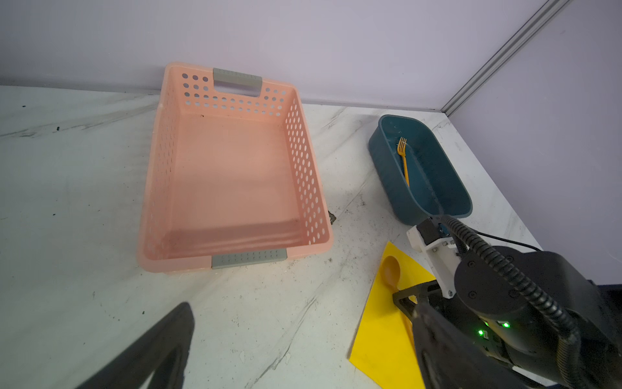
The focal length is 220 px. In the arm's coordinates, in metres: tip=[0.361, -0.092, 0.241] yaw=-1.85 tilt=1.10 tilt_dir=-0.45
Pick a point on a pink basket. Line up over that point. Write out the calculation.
Pink basket: pixel (234, 207)
Spot straight below the gripper: (247, 341)
Offset right in the picture ≈ -0.043 m
Offset up in the picture ≈ 0.164 m
Picture right, in the arm's axes = (cos(yaw), sin(yaw)) = (cos(-1.85), sin(-1.85)) = (-0.276, -0.961)
Picture up, in the arm's axes = (-sin(yaw), cos(yaw)) = (0.961, -0.276)
Move = offset right × picture right + offset up × picture up = -0.043 × (-0.276, -0.961) + 0.164 × (0.961, -0.276) = (0.169, -0.004) m
New position = tip + move = (0.361, -0.092) + (0.169, -0.004) = (0.530, -0.096) m
Distance to move = √(0.169² + (-0.004)²) = 0.169 m
Lined up before moving (within 0.02 m)? 0.169 ≥ 0.02, so no
